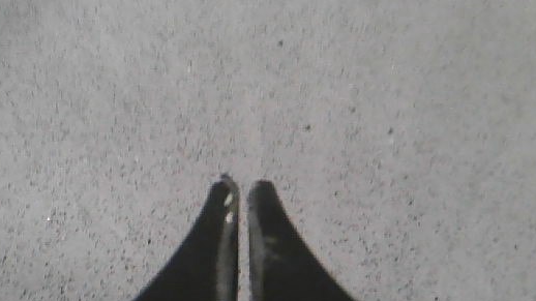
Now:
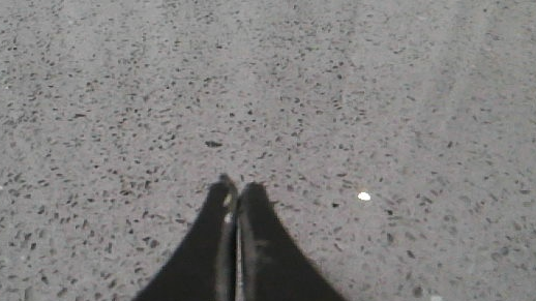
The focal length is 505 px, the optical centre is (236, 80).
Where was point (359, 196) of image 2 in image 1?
out of view
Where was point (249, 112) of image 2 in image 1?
out of view
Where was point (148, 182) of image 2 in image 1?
out of view
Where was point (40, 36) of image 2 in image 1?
hidden
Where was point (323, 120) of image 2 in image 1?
out of view
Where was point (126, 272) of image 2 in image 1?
out of view
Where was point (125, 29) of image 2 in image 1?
hidden
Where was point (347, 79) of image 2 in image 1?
out of view
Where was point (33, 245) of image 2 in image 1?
out of view
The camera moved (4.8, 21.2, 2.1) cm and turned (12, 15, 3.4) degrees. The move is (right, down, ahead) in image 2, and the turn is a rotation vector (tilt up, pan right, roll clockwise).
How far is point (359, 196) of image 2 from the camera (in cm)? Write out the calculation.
In image 1: out of view, so can't triangulate
Depth ≈ 17.3 cm
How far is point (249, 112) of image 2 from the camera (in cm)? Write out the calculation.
In image 1: out of view, so can't triangulate
Depth ≈ 20.5 cm
